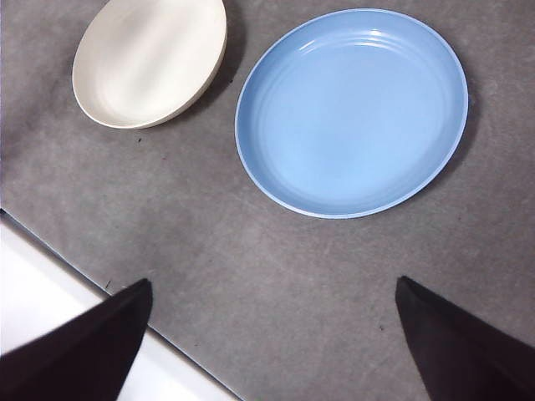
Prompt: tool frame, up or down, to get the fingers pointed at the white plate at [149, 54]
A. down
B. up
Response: B

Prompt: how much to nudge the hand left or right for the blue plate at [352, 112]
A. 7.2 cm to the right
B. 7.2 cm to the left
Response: A

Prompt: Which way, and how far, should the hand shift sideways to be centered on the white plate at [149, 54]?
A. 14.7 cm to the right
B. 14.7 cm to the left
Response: B

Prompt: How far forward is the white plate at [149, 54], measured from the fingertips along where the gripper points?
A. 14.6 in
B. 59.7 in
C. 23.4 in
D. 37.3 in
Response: A

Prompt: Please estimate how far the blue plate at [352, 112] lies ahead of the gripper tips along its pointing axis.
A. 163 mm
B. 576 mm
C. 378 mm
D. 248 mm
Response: D

